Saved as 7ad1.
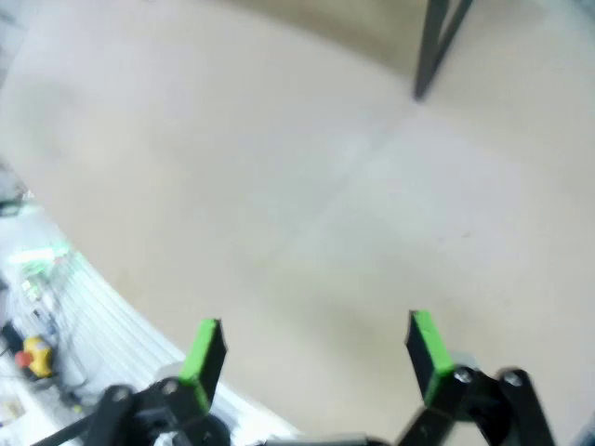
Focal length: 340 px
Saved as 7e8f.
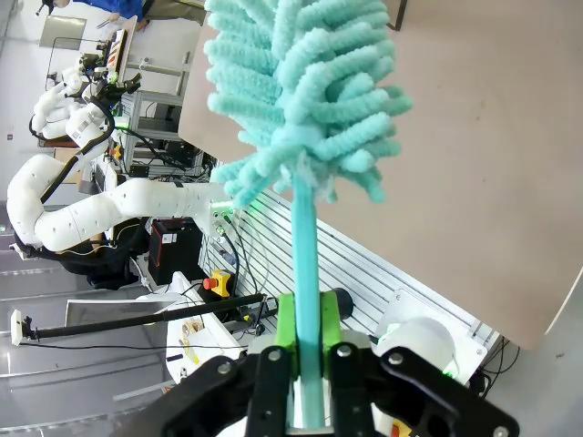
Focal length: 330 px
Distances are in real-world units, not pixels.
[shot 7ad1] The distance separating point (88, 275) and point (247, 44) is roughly 55.2 centimetres.
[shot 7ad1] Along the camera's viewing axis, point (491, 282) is 28.7 centimetres out.
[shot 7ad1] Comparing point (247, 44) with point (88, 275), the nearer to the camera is point (247, 44).
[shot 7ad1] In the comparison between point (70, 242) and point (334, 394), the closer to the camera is point (334, 394).
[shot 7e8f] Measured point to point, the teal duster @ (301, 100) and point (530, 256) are 41.7 centimetres apart.
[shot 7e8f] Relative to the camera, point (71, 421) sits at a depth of 217.4 centimetres.
